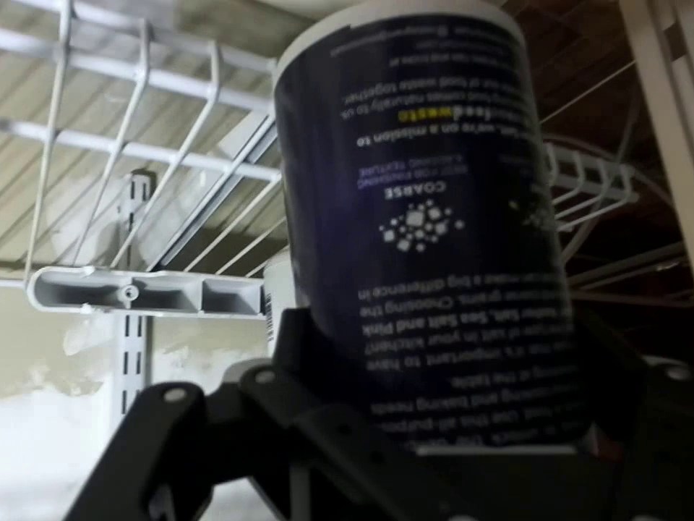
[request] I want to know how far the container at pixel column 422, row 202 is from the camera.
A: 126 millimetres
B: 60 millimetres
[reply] A: 126 millimetres
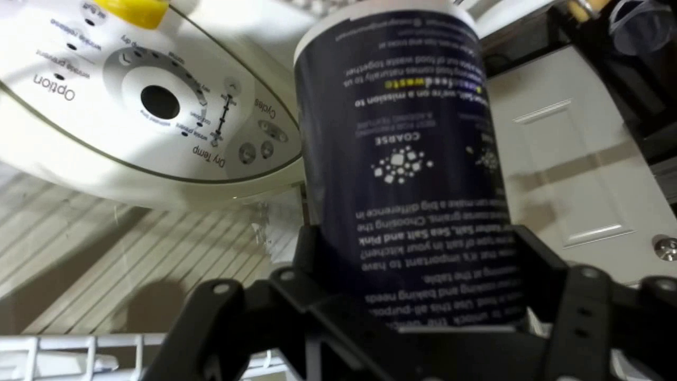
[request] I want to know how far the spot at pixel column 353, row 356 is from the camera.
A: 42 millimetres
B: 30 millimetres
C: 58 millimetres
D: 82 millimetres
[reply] D: 82 millimetres
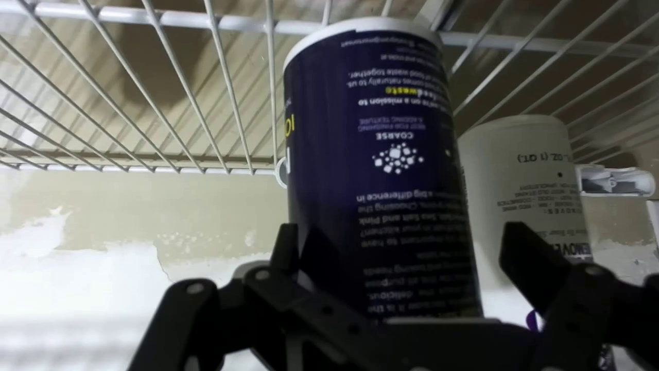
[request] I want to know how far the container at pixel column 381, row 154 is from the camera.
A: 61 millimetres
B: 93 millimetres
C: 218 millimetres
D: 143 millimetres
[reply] D: 143 millimetres
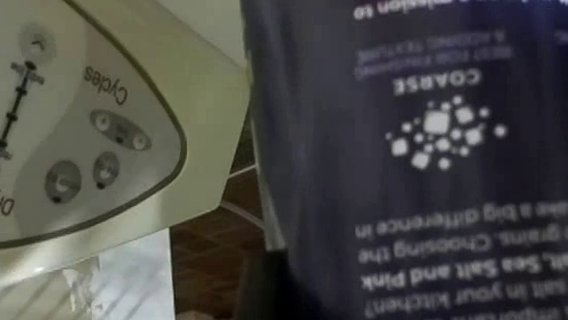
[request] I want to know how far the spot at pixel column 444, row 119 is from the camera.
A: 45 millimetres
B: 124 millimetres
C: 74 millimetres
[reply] B: 124 millimetres
